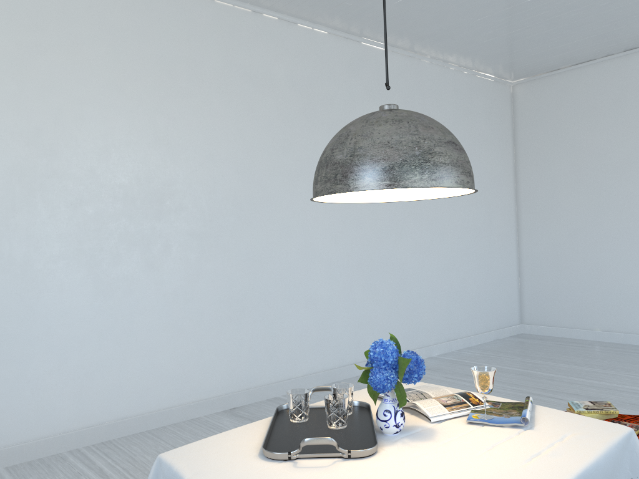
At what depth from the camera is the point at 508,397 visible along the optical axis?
16.0ft

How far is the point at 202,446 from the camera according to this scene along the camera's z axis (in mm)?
2001

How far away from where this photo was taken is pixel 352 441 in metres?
1.96

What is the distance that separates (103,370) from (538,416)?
3.25 metres

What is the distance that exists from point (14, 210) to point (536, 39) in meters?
5.68

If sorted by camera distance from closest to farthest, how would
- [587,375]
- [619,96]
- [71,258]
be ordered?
[71,258]
[587,375]
[619,96]

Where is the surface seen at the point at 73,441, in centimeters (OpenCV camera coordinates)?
(-180, 140, 405)

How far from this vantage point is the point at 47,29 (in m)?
4.01

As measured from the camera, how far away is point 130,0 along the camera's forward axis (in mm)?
4412

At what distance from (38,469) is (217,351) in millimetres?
1629

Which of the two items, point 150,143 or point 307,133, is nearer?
point 150,143

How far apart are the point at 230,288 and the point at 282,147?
1471 millimetres

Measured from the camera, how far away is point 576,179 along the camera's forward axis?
7.43 m

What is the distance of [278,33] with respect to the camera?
17.6ft

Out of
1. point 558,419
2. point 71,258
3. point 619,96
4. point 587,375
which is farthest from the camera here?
point 619,96

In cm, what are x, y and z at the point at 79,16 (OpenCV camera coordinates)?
(-180, -175, 416)

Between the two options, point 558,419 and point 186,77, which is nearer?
point 558,419

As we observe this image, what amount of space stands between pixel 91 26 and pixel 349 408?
3.57 metres

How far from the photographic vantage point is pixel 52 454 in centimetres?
395

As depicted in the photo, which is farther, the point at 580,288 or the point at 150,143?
the point at 580,288

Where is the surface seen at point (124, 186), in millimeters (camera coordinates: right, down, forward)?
(-1534, -499, 4352)

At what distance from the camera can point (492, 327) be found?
7.66 meters

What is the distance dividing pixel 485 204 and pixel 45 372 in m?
5.78
